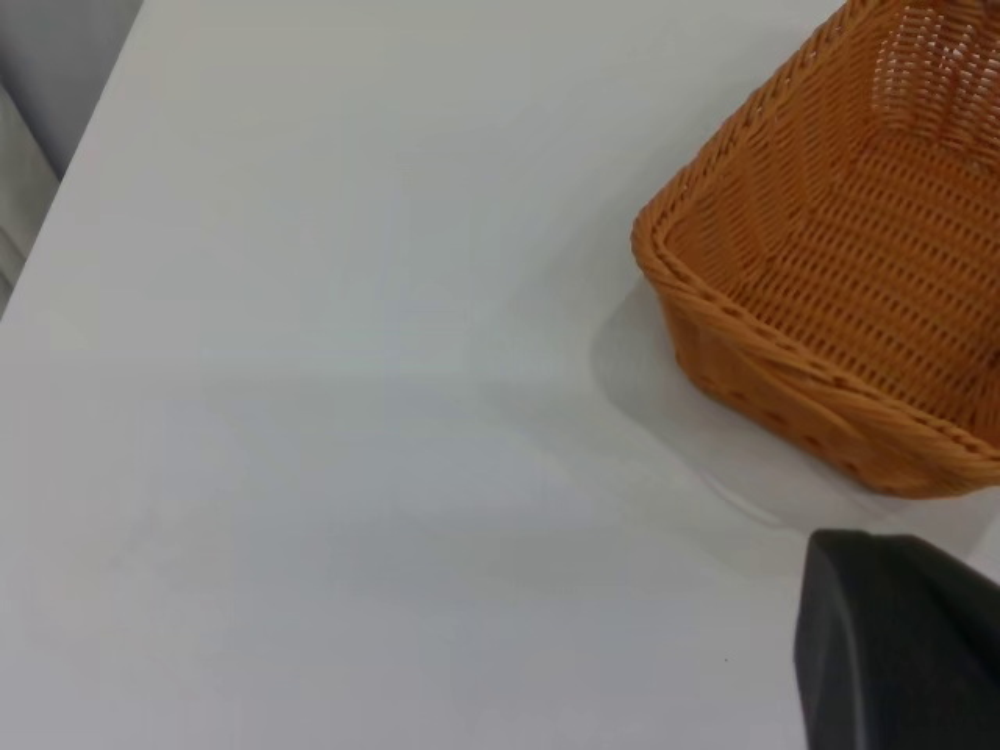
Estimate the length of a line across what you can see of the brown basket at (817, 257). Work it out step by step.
Physical size ≈ 22.1 cm
Edge pixels: (816, 32), (816, 453)
Size in the image = 453 - 32 = 421 px
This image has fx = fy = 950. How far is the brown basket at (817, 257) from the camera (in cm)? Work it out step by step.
Depth = focal length * physical size / size in the image = 950 * 22.1 / 421 = 49.9 cm
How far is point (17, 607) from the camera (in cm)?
46.0
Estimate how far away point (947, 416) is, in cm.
49.7
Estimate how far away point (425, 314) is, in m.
0.537
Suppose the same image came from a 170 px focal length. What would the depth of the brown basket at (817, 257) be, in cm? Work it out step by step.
Depth = focal length * physical size / size in the image = 170 * 22.1 / 421 = 8.9 cm
